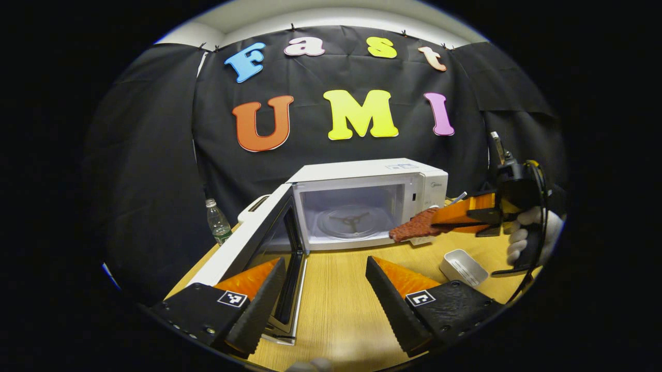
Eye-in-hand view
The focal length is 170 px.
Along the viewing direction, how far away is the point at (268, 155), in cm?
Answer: The depth is 68.6 cm.
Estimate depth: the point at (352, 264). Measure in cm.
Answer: The point at (352, 264) sits about 37.4 cm away.
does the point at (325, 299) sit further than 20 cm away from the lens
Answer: yes
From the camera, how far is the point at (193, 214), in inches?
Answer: Approximately 22.7 in.
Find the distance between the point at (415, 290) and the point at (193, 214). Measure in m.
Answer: Close to 0.863 m.
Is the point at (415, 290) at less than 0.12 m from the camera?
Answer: yes
